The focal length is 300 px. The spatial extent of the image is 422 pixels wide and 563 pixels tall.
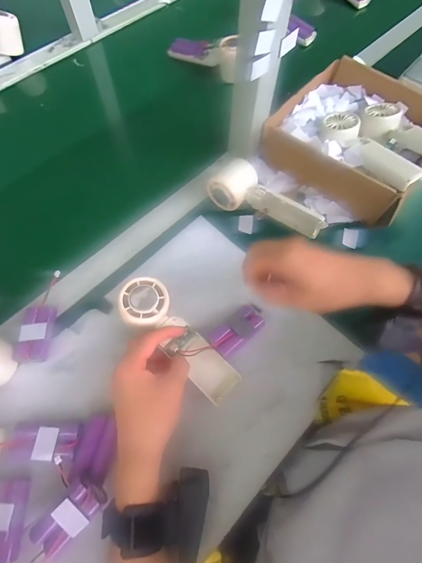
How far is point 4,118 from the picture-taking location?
24.91 inches

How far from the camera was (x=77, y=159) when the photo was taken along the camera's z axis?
0.78m

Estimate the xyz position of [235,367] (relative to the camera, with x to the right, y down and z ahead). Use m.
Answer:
(0.029, 0.099, 0.350)

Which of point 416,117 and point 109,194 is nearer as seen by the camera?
point 416,117

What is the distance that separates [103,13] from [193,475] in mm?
877

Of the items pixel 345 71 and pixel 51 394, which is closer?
pixel 51 394

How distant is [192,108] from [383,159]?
546 mm

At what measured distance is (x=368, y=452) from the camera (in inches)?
11.71

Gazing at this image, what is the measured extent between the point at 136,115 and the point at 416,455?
34.10 inches

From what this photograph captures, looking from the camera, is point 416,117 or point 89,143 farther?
point 89,143

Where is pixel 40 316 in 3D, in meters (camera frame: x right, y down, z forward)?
(-0.208, 0.043, 0.373)

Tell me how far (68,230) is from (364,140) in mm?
692

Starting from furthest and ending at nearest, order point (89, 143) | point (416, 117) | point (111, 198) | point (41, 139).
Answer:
point (111, 198) > point (89, 143) > point (41, 139) > point (416, 117)

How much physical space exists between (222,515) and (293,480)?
96mm

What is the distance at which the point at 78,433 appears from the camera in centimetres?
32.0

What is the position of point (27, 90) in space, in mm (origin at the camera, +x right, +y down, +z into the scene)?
(-386, -400, 640)

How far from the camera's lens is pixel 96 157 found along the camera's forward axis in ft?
2.63

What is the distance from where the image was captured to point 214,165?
0.49m

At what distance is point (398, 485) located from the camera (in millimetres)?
243

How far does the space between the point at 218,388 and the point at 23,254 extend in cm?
60.3

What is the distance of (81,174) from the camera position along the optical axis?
79.5cm

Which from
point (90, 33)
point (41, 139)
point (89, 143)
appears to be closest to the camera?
point (90, 33)

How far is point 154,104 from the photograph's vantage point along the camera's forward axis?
0.78 meters
